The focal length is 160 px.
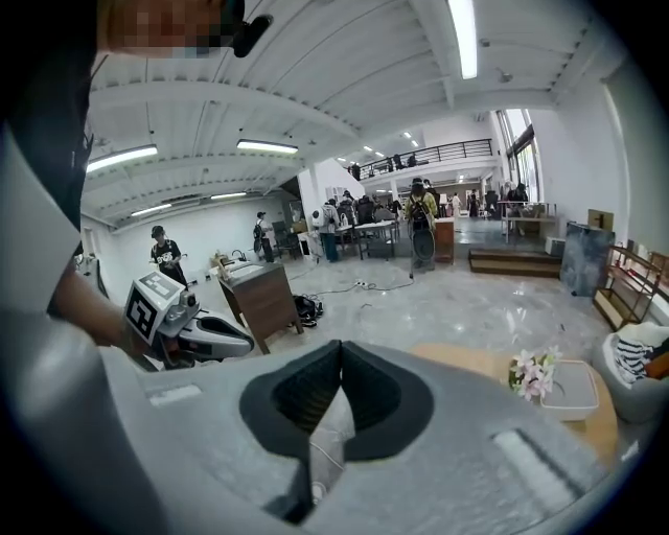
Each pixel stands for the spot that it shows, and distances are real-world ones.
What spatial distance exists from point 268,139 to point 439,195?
390.5cm

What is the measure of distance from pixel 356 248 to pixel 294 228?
2179mm

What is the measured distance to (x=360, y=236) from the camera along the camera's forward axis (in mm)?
3882

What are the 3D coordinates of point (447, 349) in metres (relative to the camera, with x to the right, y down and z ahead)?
(0.495, 0.384, 0.570)

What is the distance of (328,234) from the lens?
3.743 meters

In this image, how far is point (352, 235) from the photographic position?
393.0cm

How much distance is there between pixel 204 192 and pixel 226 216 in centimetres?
111.6

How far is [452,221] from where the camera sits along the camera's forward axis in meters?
2.208

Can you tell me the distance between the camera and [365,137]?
2.791 m

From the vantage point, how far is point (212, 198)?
13.776 feet

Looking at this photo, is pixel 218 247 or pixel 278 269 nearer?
pixel 278 269

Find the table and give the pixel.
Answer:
(470, 367)

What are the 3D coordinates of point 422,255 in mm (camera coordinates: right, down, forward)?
(1338, -130, 2287)

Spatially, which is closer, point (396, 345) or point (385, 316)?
point (396, 345)

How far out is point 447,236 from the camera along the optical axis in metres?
2.318

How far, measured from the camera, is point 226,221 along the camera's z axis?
4781mm

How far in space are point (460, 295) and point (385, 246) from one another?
2063 millimetres

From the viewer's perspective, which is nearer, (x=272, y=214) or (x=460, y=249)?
(x=460, y=249)
